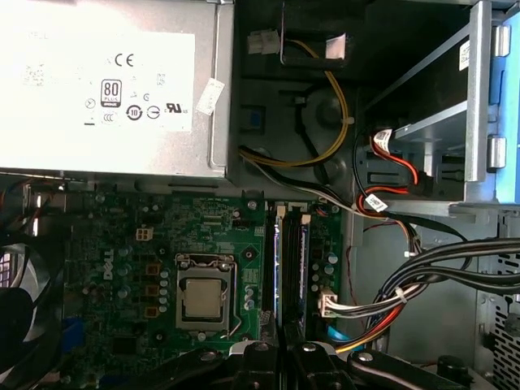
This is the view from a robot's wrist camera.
(1) Can the hand, opened 0.022 meters, get around the CPU socket?
Solution: Nope
(2) what is distance between the motherboard at 166,271 and the CPU socket at 206,276
A rough figure will do.
Solution: Roughly 0.03 meters
